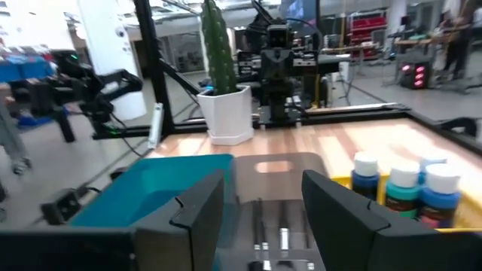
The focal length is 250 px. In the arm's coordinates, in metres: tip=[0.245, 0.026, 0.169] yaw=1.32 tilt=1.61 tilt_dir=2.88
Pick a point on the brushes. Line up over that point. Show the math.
Brushes: pixel (265, 245)
Where the gripper would land: below the picture
Gap right in the picture ≈ 0.001 m
Gap up in the picture ≈ 0.155 m
Picture right, in the arm's axes = (cos(yaw), sin(yaw)) = (cos(1.32), sin(1.32)) = (0.248, 0.969)
Picture up, in the arm's axes = (-sin(yaw), cos(yaw)) = (-0.969, 0.248)
Move = gap right * picture right + gap up * picture up = 0.001 * (0.248, 0.969) + 0.155 * (-0.969, 0.248) = (-0.150, 0.039) m
New position = tip + move = (0.245, 0.026) + (-0.150, 0.039) = (0.095, 0.065) m
Length of the move = sqrt((-0.150)^2 + 0.039^2) = 0.155 m
Lined up already (within 0.02 m)? 0.155 >= 0.02, so no
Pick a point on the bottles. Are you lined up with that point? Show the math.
Bottles: pixel (407, 188)
Where the gripper would land: below the picture
Gap right in the picture ≈ 0.163 m
Gap up in the picture ≈ 0.140 m
Picture right, in the arm's axes = (cos(yaw), sin(yaw)) = (cos(1.32), sin(1.32)) = (0.248, 0.969)
Picture up, in the arm's axes = (-sin(yaw), cos(yaw)) = (-0.969, 0.248)
Move = gap right * picture right + gap up * picture up = 0.163 * (0.248, 0.969) + 0.140 * (-0.969, 0.248) = (-0.095, 0.193) m
New position = tip + move = (0.245, 0.026) + (-0.095, 0.193) = (0.150, 0.219) m
Length of the move = sqrt((-0.095)^2 + 0.193^2) = 0.215 m
Lined up (within 0.02 m)? 0.215 >= 0.02, so no
